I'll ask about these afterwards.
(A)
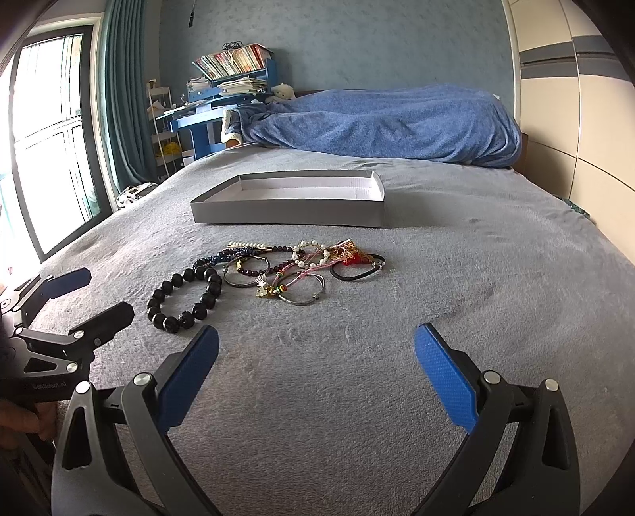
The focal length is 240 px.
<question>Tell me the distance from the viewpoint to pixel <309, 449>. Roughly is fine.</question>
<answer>10 cm</answer>
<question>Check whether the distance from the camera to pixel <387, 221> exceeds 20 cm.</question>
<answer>yes</answer>
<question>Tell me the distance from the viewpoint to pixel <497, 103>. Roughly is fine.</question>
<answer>68 cm</answer>
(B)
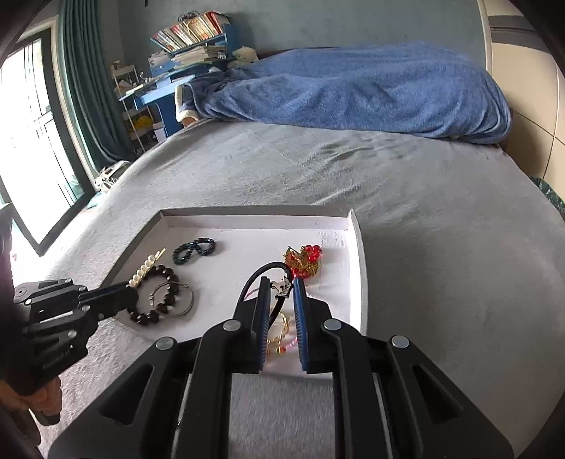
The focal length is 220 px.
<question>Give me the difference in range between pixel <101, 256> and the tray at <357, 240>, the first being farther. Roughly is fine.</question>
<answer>8 cm</answer>
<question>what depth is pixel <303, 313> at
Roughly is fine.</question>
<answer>9 cm</answer>
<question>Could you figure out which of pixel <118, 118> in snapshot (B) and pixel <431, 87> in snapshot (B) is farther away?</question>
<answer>pixel <118, 118> in snapshot (B)</answer>
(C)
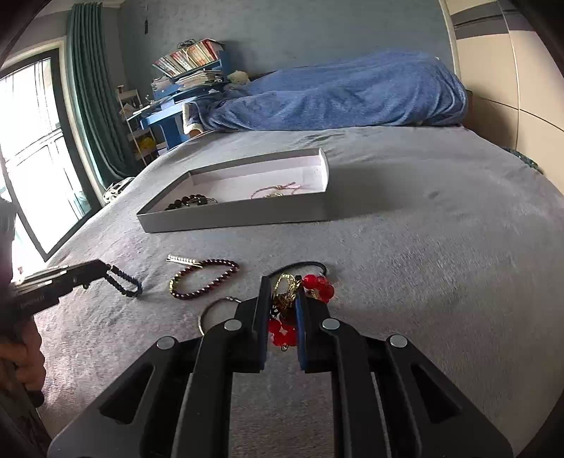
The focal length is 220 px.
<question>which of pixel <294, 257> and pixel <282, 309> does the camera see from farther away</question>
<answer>pixel <294, 257></answer>
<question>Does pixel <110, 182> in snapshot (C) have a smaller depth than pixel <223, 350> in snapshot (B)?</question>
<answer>no</answer>
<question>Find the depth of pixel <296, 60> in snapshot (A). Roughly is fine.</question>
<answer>139 cm</answer>
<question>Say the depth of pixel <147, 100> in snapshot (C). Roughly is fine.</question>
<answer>127 cm</answer>
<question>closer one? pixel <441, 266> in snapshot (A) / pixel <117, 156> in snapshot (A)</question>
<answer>pixel <441, 266> in snapshot (A)</answer>
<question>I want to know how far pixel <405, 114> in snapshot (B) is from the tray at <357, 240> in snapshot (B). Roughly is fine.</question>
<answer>62 cm</answer>
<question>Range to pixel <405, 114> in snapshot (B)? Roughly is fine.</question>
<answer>55 cm</answer>
